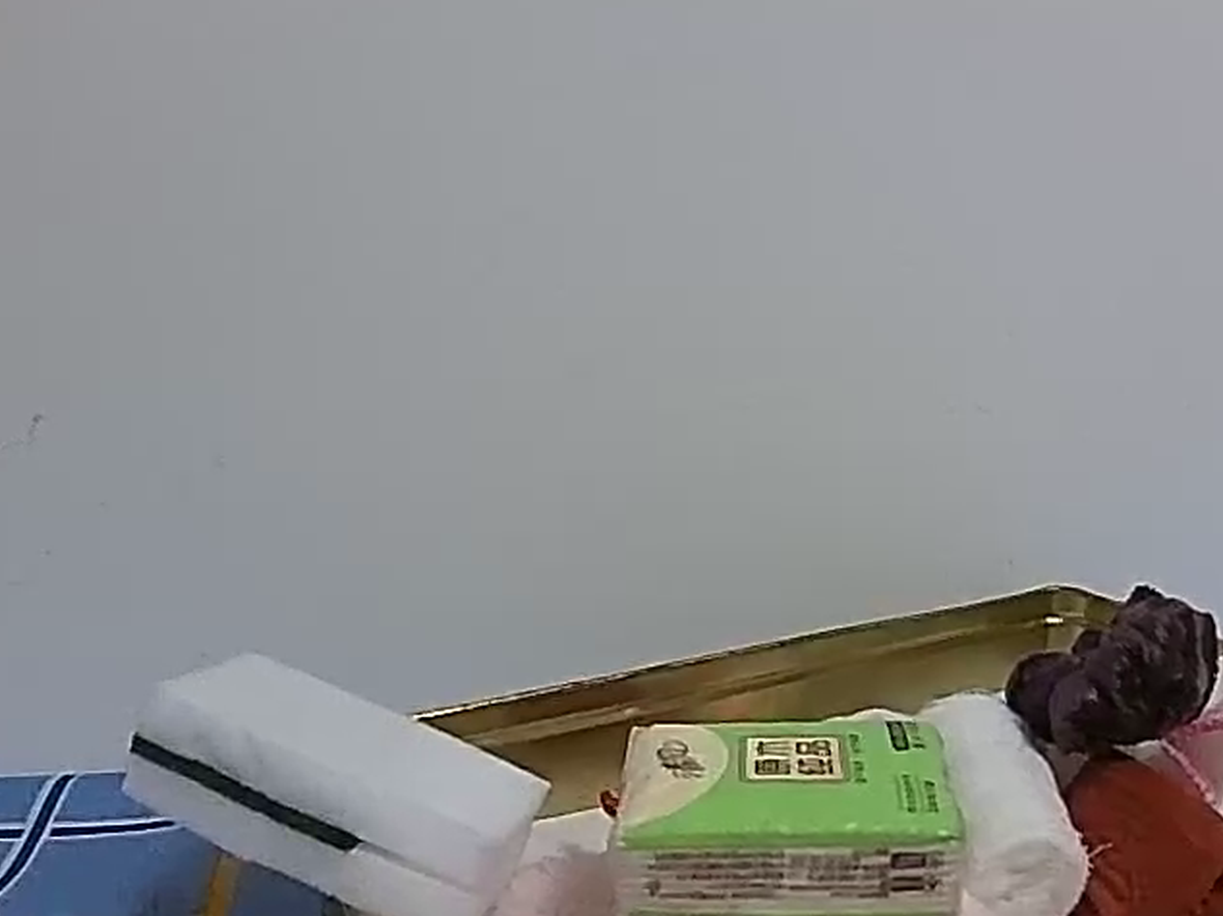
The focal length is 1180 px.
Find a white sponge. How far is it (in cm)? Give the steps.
Pixel: (325, 795)
Edges: (289, 876), (369, 699)
Span in the image = √((369 - 289)² + (876 - 699)²) = 194 px
Physical span ≈ 4.9 cm
Depth = focal length · physical span / span in the image = 1180 · 4.9 / 194 = 29.8 cm
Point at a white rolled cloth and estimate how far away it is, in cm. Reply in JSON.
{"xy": [1023, 814], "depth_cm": 26.8}
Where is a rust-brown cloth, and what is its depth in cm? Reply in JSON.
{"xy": [1158, 862], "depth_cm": 25.4}
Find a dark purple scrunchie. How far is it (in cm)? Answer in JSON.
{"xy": [1127, 667], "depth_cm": 28.3}
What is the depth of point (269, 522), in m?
0.425
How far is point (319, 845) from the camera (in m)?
0.274
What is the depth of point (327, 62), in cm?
37.3
